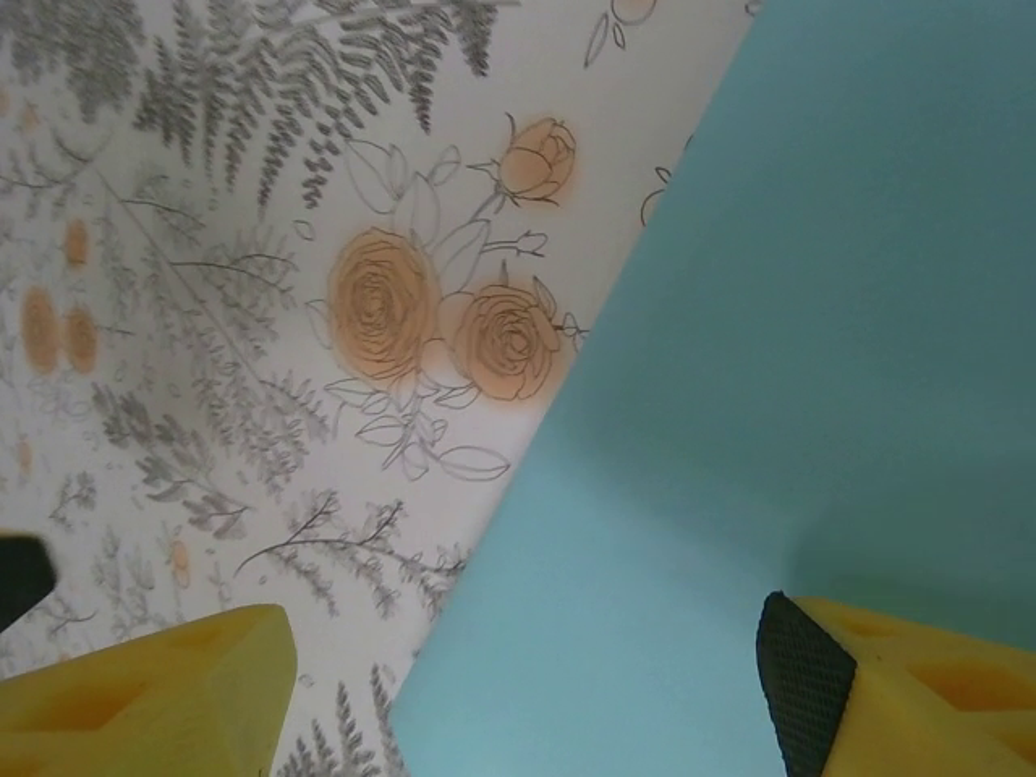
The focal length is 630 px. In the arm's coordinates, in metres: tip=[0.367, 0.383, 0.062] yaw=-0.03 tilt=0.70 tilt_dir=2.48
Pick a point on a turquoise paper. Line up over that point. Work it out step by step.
Turquoise paper: at (793, 411)
Going straight down, the gripper lands at: (649, 551)
Offset right in the picture: about 0.028 m
Offset up in the picture: about 0.029 m
Picture right, in the arm's axes = (cos(yaw), sin(yaw)) = (cos(-0.03), sin(-0.03)) = (1.000, -0.030)
Picture up, in the arm's axes = (-sin(yaw), cos(yaw)) = (0.030, 1.000)
Move = offset right * picture right + offset up * picture up = 0.028 * (1.000, -0.030) + 0.029 * (0.030, 1.000) = (0.029, 0.028) m
Goal = tip + move = (0.367, 0.383) + (0.029, 0.028) = (0.396, 0.411) m
Length of the move = sqrt(0.029^2 + 0.028^2) = 0.040 m
Lined up before the move (within 0.02 m)? 0.040 >= 0.02, so no
